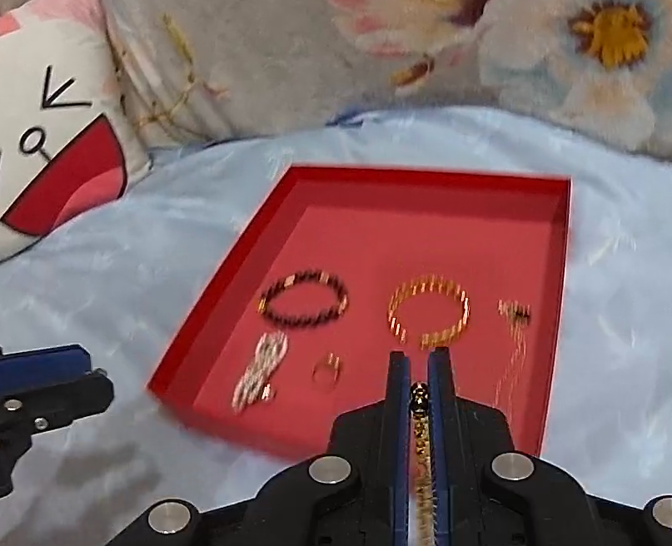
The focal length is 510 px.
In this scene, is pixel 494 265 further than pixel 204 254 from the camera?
No

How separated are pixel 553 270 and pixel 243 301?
0.787ft

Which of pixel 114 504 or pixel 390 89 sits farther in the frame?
pixel 390 89

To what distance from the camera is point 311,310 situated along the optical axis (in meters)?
0.392

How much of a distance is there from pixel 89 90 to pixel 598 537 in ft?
2.280

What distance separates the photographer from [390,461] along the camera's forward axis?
0.086 m

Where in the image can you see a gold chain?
(421,460)

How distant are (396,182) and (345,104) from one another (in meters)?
0.168

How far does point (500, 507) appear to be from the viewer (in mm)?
73

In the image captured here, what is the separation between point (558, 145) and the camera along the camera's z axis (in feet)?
1.369

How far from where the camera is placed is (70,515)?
0.965 ft

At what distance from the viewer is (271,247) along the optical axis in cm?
43.5

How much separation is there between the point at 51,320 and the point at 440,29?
0.465m

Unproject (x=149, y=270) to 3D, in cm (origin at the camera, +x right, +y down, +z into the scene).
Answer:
(-18.9, -0.1, 49.8)

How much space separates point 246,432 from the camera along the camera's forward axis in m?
0.286

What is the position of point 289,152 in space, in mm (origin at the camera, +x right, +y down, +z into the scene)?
(-54, -132, 560)

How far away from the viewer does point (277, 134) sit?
607mm

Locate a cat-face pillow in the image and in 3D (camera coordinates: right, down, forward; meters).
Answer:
(26, 131), at (-0.390, -0.162, 0.538)

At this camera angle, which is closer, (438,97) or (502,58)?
(502,58)
